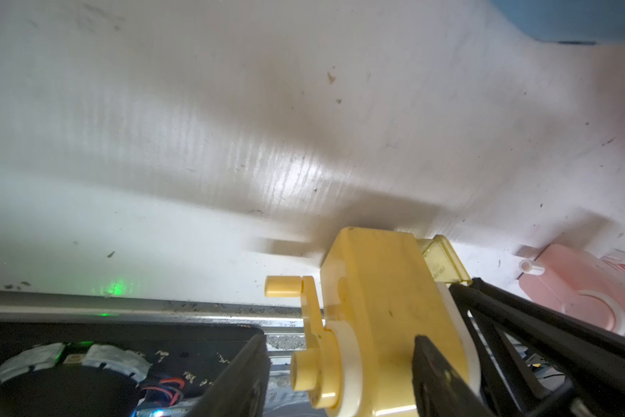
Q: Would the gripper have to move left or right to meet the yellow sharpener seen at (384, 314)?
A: Right.
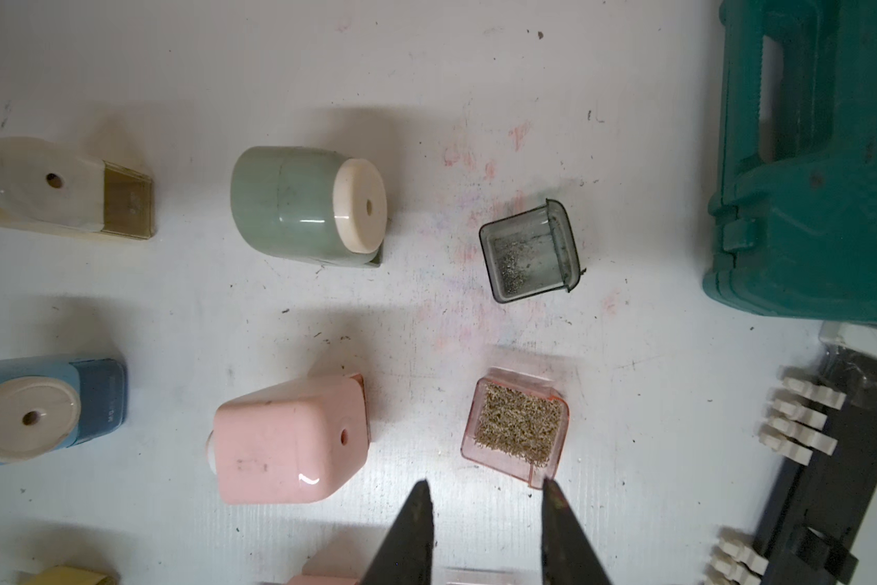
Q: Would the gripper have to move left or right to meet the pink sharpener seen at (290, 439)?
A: Left.
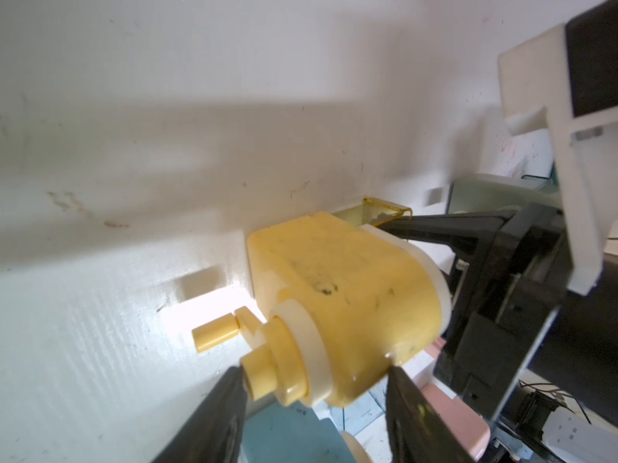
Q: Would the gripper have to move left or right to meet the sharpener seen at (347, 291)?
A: Right.
